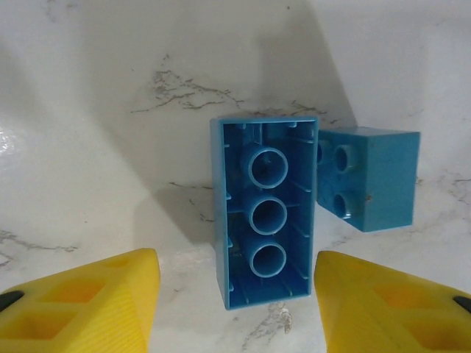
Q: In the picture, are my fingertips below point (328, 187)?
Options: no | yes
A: yes
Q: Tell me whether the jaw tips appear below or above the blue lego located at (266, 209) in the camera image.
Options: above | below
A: below
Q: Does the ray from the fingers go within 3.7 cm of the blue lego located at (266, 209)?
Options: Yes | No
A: Yes
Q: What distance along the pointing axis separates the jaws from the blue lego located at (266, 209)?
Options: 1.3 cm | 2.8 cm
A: 1.3 cm
